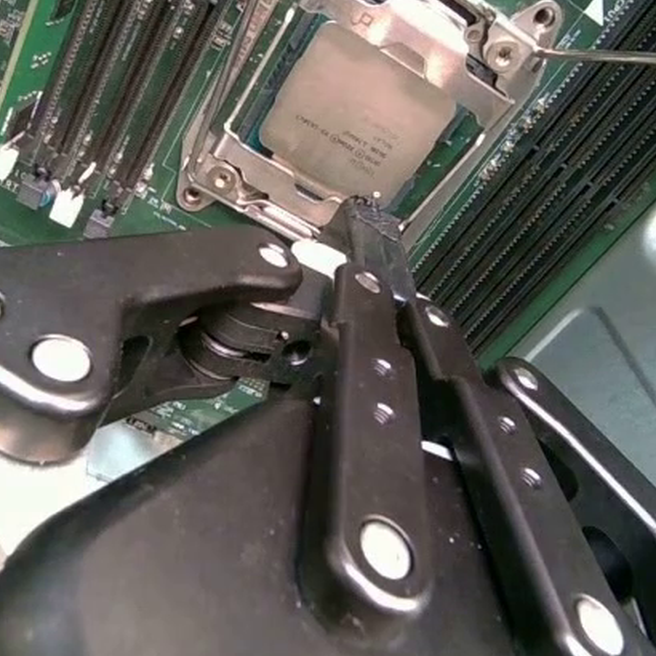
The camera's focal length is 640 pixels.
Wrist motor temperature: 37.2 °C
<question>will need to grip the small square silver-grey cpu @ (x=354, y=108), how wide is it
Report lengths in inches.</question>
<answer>1.7 inches</answer>
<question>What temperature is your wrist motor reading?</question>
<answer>37.2 °C</answer>
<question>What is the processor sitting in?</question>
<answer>It is sitting in a metal-framed socket on the green circuit board.</answer>
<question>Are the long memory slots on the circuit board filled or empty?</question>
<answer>The memory slots look empty.</answer>
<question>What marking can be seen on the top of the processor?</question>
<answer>Several lines of small dark printed text are on its metal top.</answer>
